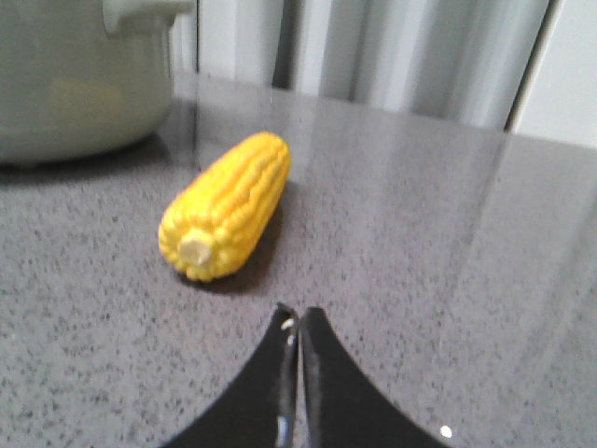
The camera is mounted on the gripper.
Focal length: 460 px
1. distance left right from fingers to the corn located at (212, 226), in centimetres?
left: 4.3
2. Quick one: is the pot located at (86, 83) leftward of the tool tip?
Yes.
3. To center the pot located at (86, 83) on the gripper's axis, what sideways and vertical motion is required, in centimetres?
left: 14.1 and up: 4.5
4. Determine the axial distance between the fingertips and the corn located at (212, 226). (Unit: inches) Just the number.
4.3
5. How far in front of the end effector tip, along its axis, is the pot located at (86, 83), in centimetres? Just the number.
22.2
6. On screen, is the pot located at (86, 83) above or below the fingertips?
Above.
